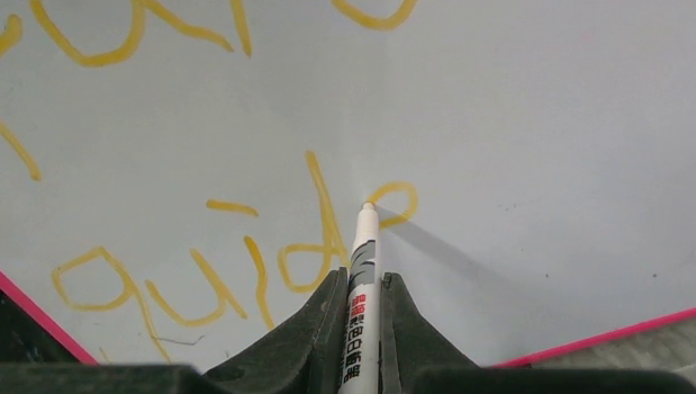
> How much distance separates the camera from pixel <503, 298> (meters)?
0.218
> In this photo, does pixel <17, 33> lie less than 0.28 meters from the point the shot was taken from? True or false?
true
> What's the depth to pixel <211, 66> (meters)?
0.158
